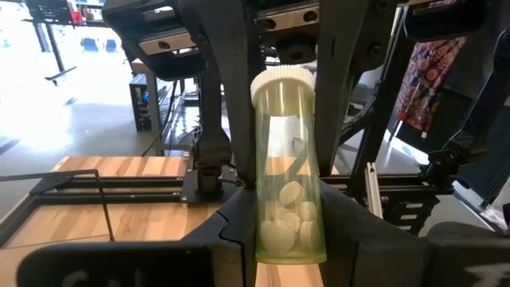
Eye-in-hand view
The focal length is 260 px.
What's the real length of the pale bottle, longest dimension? Around 6.5 centimeters.
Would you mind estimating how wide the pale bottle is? Around 2.1 centimeters.
